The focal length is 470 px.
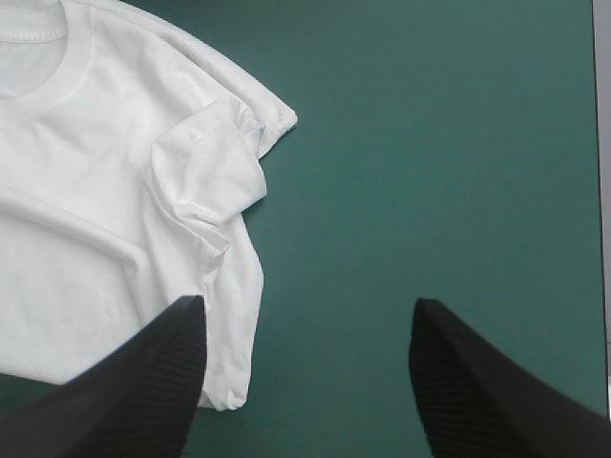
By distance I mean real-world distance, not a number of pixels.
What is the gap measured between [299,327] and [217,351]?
6.8 centimetres

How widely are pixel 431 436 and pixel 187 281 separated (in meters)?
0.290

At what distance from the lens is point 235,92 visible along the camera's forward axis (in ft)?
1.324

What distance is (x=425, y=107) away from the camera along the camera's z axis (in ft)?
1.500

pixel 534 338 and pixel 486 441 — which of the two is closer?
pixel 486 441

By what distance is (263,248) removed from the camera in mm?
396

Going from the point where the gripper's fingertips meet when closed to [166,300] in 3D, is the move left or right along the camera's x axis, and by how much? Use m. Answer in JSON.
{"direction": "left", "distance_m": 0.105}

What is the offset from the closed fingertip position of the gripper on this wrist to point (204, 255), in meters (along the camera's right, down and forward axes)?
(-0.079, 0.006, 0.247)

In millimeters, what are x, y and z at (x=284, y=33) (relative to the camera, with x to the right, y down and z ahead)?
(-19, -166, 453)

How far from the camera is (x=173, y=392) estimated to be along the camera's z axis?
96 millimetres

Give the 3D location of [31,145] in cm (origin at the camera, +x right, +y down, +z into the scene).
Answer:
(-21.7, -4.9, 37.9)

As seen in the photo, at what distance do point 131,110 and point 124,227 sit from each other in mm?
98

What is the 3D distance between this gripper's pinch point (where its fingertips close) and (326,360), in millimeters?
274

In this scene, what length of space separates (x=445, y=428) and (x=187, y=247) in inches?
11.85

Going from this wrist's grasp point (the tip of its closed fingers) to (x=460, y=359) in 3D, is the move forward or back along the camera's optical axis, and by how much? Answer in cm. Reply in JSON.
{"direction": "back", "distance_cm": 3.3}

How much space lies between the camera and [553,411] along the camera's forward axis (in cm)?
7.3

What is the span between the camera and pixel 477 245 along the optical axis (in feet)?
1.405

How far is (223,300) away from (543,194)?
1.036ft

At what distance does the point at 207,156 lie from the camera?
37.0 cm

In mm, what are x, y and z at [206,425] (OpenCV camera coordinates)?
(-73, 163, 355)

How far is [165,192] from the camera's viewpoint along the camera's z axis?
373 mm

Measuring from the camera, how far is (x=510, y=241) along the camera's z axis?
0.434 m

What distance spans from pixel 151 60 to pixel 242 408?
0.297m

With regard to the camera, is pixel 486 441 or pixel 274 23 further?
pixel 274 23
